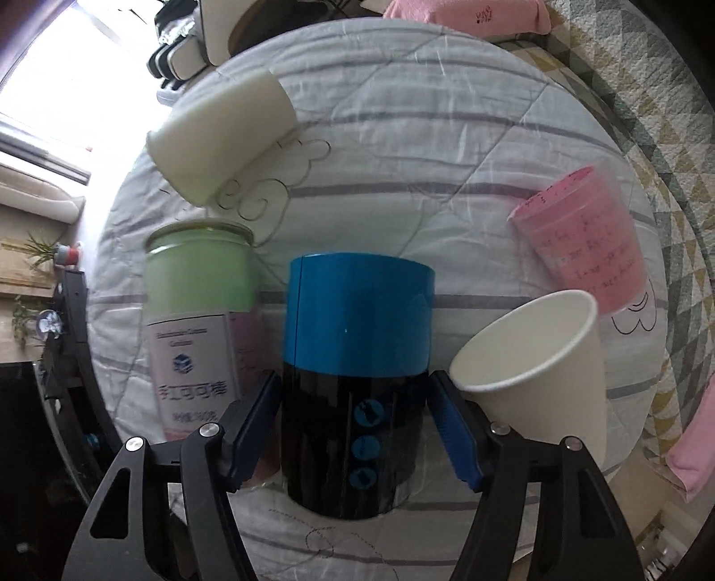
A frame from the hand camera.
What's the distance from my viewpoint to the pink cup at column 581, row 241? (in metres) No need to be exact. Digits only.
0.09
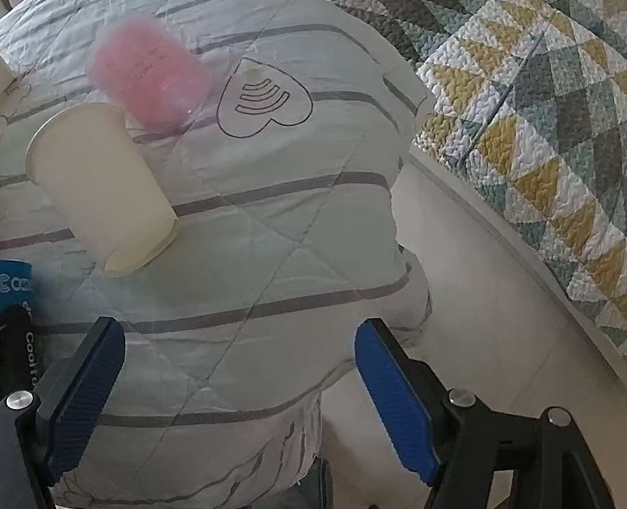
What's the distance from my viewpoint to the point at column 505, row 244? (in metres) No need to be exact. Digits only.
0.90
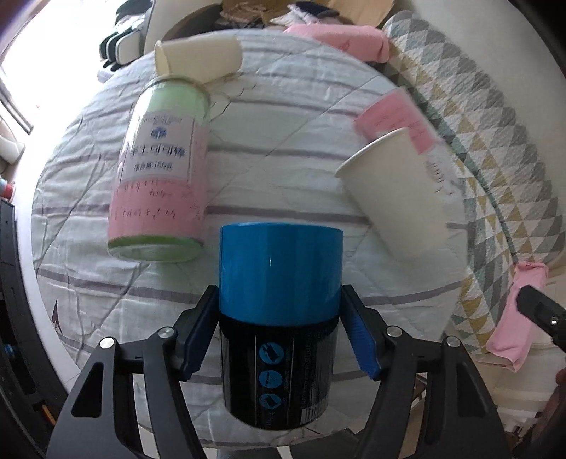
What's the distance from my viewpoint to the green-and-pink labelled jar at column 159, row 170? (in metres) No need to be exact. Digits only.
0.10
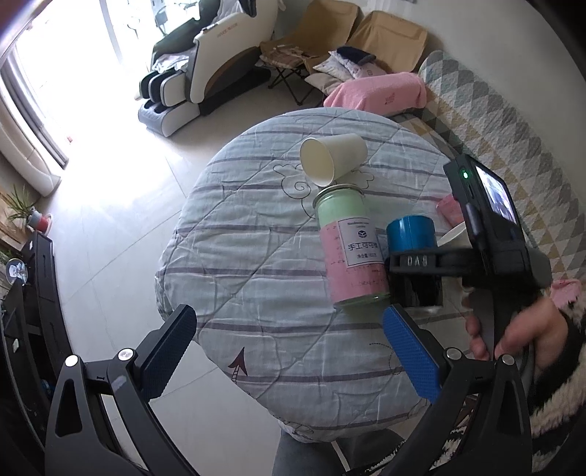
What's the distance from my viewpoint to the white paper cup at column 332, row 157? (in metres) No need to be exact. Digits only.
0.27
